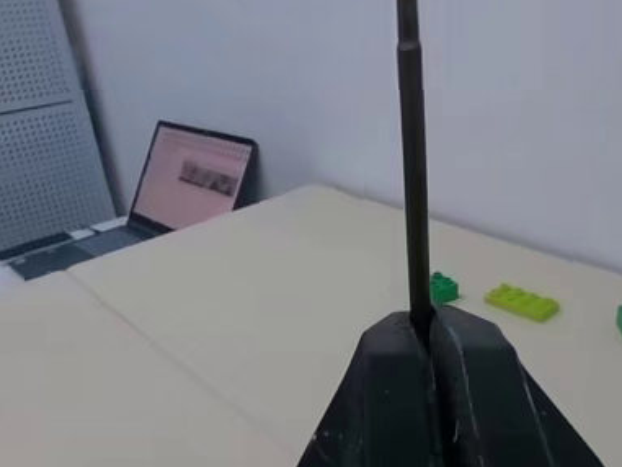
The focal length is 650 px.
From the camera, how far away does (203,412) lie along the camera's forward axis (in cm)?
49.8

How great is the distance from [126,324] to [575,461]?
24.66 inches

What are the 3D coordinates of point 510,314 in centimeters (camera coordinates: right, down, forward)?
(18.4, 7.5, 58.1)

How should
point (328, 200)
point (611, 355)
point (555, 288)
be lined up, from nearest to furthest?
point (611, 355) → point (555, 288) → point (328, 200)

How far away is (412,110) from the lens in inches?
3.49

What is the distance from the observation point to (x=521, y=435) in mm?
64

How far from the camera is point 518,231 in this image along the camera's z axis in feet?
2.367

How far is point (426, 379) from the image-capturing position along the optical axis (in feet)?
0.240

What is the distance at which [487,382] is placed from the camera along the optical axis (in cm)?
7.1

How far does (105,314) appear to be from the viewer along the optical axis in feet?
2.209

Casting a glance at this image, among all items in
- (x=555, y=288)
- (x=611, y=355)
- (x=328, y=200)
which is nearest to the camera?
(x=611, y=355)

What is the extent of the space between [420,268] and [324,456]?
38 millimetres

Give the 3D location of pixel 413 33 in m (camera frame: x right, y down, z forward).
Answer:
(0.014, -0.027, 0.087)

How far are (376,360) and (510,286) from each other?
1.856ft

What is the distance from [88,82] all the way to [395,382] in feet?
5.231

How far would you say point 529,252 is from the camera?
696mm

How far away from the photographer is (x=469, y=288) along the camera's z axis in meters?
0.637

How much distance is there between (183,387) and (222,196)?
23.90 inches

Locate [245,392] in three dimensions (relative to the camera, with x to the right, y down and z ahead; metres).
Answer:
(-0.052, 0.129, 0.517)

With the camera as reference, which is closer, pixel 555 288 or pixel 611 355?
pixel 611 355

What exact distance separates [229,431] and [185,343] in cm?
14.5
